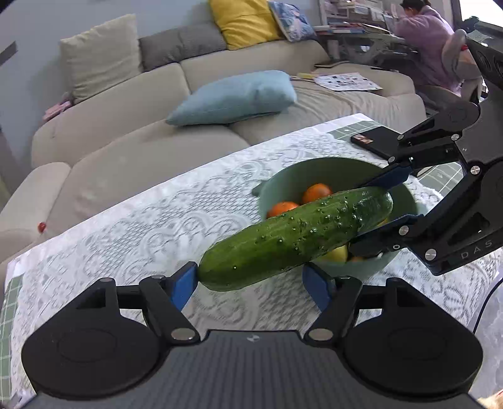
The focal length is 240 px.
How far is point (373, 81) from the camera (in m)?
0.948
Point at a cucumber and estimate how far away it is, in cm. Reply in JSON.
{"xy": [287, 240], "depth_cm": 13.9}
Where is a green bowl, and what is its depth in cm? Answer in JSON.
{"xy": [341, 173], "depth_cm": 33.5}
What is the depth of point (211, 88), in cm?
76.6
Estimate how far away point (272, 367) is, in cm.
4.5
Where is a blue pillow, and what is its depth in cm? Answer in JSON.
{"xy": [229, 100], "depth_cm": 70.1}
